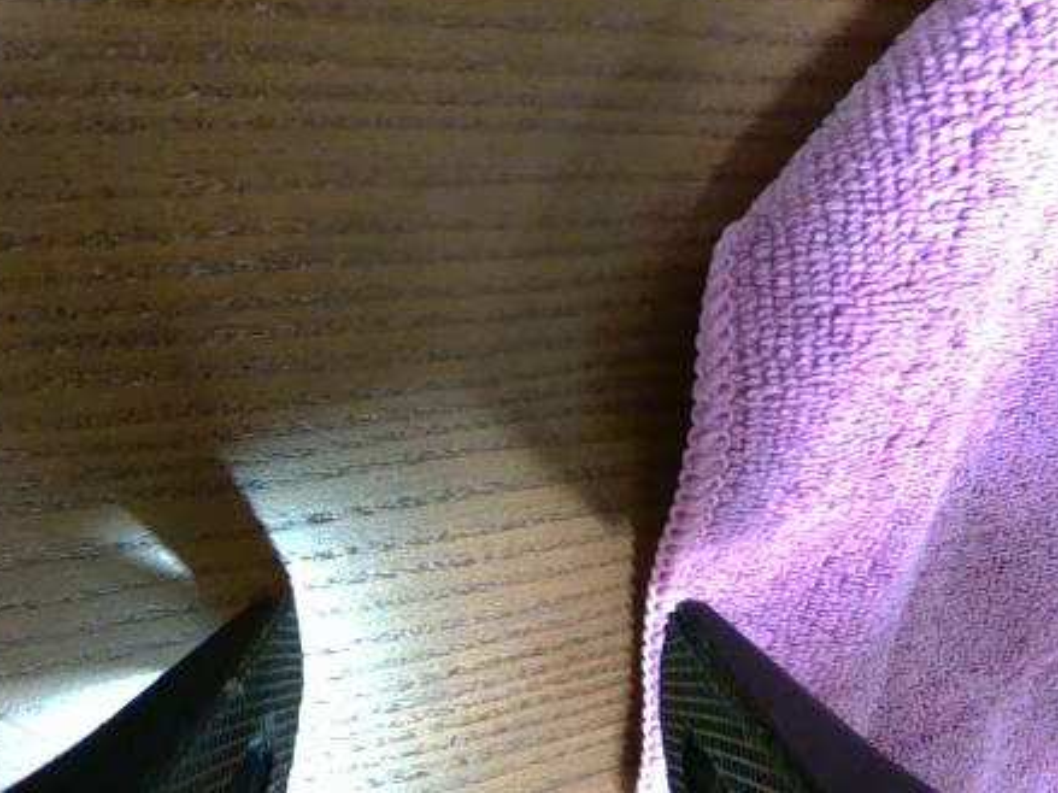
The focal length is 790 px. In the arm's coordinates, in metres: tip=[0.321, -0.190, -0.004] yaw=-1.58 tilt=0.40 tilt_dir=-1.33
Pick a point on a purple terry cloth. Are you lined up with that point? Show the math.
Purple terry cloth: pixel (955, 517)
Going straight down, the gripper lands at: (438, 595)
Gap right in the picture ≈ 0.090 m
Gap up in the picture ≈ -0.005 m, after correcting for the viewing angle (in raw pixels, the point is above the landing spot)
Picture right, in the arm's axes = (cos(yaw), sin(yaw)) = (cos(-1.58), sin(-1.58)) = (-0.009, -1.000)
Picture up, in the arm's axes = (-sin(yaw), cos(yaw)) = (1.000, -0.009)
Move = gap right * picture right + gap up * picture up = 0.090 * (-0.009, -1.000) + (-0.005) * (1.000, -0.009) = (-0.006, -0.090) m
New position = tip + move = (0.321, -0.190) + (-0.006, -0.090) = (0.315, -0.280) m
Length of the move = sqrt((-0.006)^2 + (-0.090)^2) = 0.090 m
Lined up (within 0.02 m)? 0.090 >= 0.02, so no
